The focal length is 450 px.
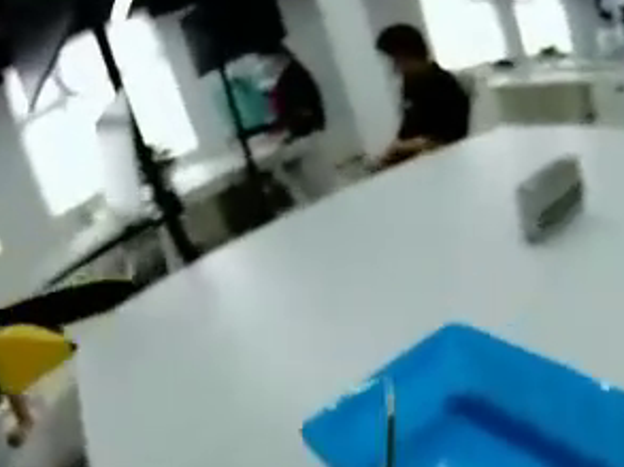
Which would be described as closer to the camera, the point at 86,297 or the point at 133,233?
the point at 86,297

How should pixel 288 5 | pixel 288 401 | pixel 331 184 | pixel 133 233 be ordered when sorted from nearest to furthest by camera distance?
pixel 288 401
pixel 133 233
pixel 331 184
pixel 288 5

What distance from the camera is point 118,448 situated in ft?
1.162

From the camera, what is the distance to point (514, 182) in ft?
2.242

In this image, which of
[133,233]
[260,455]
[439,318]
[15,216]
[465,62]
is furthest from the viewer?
[465,62]

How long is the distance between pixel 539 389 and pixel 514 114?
3.176m

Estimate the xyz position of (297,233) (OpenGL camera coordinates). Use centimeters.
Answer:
(-2.6, 0.0, -76.9)

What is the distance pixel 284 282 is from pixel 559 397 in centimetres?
41.2

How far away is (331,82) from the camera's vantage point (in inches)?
181.25

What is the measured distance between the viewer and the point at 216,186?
210.3 cm

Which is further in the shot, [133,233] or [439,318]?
[133,233]

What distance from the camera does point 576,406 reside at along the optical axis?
0.622 feet

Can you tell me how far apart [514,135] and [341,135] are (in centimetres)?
375.8

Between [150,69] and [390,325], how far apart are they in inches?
166.67

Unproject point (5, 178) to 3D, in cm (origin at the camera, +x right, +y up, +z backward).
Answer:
(-277.4, 64.8, -339.0)

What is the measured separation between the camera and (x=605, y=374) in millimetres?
245

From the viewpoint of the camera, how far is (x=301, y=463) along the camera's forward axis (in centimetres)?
27.0

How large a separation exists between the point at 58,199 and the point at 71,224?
0.268 meters

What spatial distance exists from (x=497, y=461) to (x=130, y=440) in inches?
12.46

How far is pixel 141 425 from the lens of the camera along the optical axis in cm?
37.7

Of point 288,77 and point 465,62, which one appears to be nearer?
point 288,77

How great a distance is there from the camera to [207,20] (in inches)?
68.43

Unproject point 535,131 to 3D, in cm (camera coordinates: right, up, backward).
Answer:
(54.6, 28.1, -102.1)
